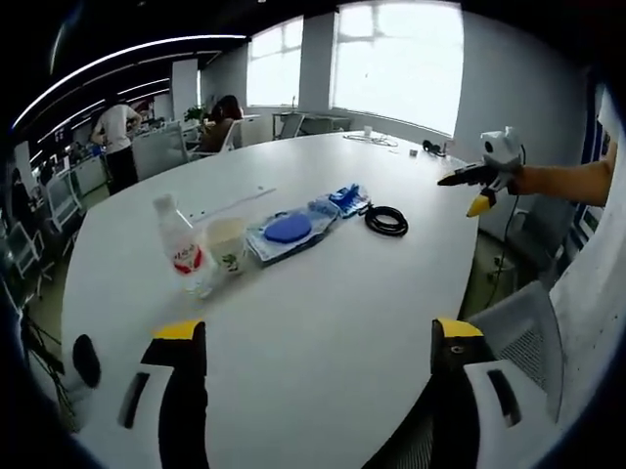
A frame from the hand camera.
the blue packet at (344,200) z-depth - 21.3 inches
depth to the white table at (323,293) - 12.7 inches
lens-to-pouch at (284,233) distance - 16.8 inches
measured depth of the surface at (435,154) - 53.9 inches
